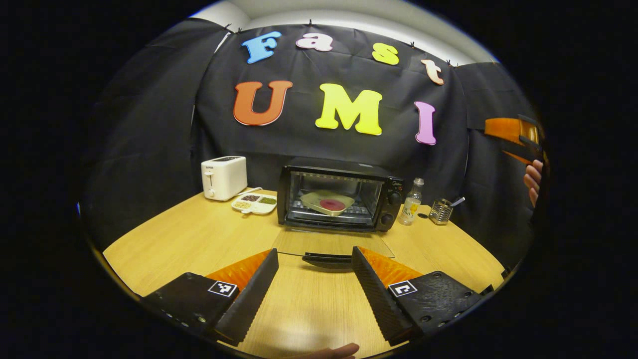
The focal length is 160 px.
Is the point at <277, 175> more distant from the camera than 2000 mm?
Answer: no
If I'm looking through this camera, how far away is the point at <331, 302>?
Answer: around 192 mm
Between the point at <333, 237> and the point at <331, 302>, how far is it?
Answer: around 221 mm
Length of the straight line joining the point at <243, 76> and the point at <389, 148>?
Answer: around 915 mm
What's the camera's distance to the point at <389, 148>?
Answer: around 739 mm
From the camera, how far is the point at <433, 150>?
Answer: around 722 mm
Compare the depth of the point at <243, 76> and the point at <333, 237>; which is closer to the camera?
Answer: the point at <333, 237>
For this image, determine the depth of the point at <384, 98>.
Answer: around 690 mm
